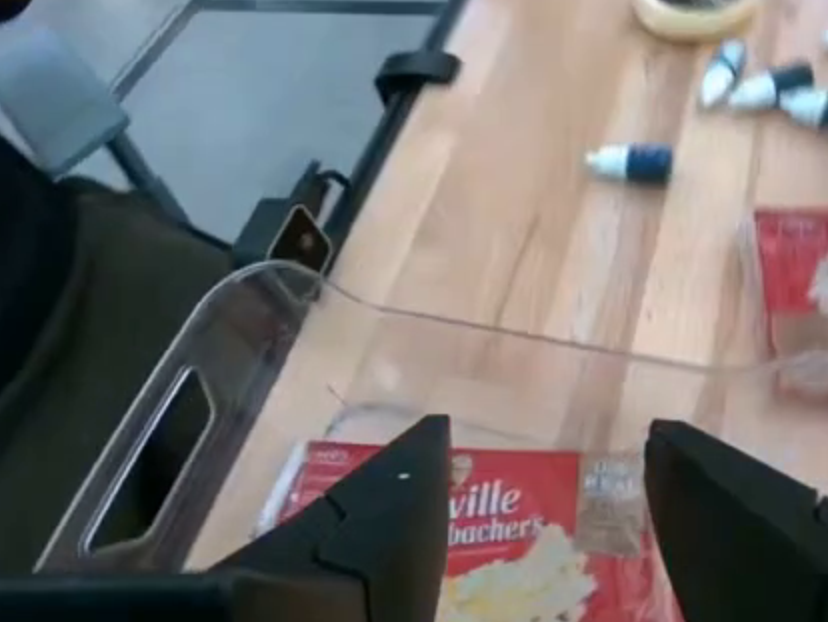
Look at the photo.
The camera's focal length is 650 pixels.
1. Moving at the same steady speed straight from the camera, which could the gripper reach first, the red popcorn packet at pixel (557, 615) or the donut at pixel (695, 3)?
the red popcorn packet
2. If the items were listed from top to bottom as they appear in the image, would the red popcorn packet at pixel (557, 615) come after the donut?
yes
3. If the camera pans right, will the donut drift toward the middle of the frame?
yes
4. If the donut drifted to the right in the image, would it gain clearance from the red popcorn packet at pixel (557, 615)?
yes
5. Which direction should the donut be pushed, toward the camera or away from the camera, so it ends up the same distance from the lens as the red popcorn packet at pixel (557, 615)?
toward the camera
6. If this photo were turned upside down, which would then appear higher in it: the red popcorn packet at pixel (557, 615) or the donut?
the red popcorn packet
